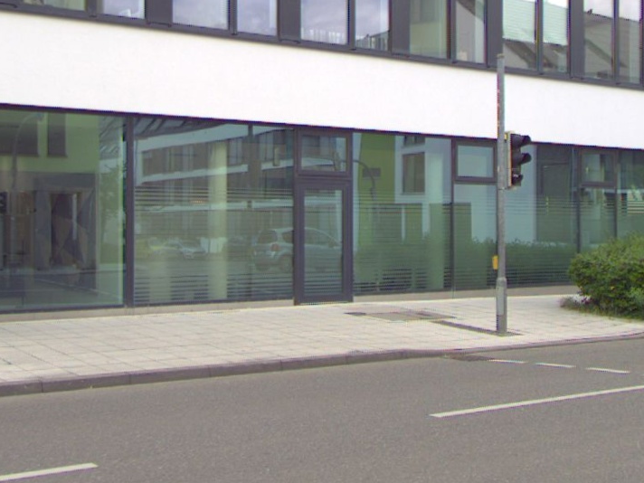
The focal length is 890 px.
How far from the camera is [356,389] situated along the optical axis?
941 cm

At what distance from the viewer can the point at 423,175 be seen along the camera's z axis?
56.6m

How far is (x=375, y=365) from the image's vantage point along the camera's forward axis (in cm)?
1128

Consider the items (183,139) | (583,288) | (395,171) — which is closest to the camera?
(583,288)

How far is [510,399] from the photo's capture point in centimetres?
864

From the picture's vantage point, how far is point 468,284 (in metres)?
22.3

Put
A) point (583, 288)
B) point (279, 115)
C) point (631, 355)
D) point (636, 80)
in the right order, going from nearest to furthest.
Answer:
point (631, 355) → point (279, 115) → point (583, 288) → point (636, 80)

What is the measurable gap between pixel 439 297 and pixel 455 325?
394 cm

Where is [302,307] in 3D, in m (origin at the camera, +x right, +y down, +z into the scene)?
(-0.39, 1.14, 16.30)

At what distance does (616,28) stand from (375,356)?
17.3 m

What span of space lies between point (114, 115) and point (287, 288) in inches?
182

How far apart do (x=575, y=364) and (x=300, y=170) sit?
6.86 meters

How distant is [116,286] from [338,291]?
15.4 ft

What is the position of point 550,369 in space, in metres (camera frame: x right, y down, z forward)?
(2.58, 1.41, 10.86)

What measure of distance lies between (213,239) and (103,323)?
61.7 metres

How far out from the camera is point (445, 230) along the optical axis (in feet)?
74.7

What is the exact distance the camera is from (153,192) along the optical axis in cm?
1462

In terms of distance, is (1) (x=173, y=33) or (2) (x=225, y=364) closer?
(2) (x=225, y=364)

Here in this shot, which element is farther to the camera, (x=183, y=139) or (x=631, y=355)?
(x=183, y=139)

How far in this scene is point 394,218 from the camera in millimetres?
61493

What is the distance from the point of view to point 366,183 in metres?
61.5

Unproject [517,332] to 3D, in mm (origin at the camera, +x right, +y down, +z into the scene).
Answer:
(2967, 1349, 14464)
